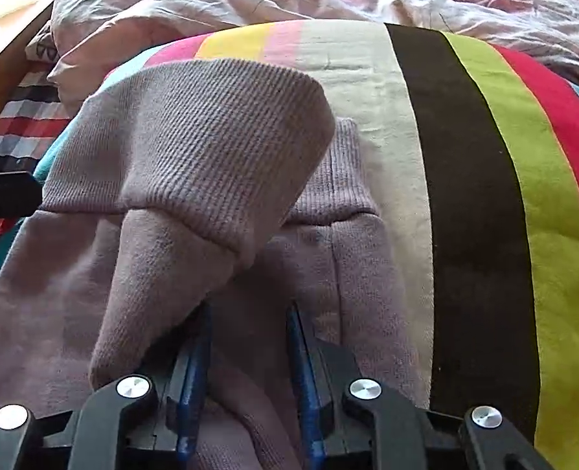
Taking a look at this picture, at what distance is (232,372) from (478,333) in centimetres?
8.5

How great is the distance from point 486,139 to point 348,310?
11.3 centimetres

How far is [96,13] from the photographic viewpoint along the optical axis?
0.515 metres

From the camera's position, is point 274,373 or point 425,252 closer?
point 274,373

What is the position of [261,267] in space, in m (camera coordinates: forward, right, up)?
(0.138, -0.009, -0.011)

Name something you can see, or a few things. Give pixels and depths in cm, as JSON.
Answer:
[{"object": "striped blanket", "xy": [561, 279], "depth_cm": 13.9}]

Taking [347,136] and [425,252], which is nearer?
[425,252]

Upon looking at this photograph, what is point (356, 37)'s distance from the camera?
247mm

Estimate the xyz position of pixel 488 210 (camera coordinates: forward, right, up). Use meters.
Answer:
(0.151, 0.083, 0.009)

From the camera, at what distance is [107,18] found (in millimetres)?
509

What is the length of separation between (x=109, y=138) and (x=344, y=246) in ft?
0.322

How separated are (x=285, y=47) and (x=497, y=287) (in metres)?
0.189

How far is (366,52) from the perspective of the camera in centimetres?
23.0

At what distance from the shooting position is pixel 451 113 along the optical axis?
18.5 cm

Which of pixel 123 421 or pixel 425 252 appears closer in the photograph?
pixel 123 421

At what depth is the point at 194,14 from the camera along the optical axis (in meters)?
0.447

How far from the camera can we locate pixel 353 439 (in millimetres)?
71

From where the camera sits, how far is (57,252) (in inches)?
5.69
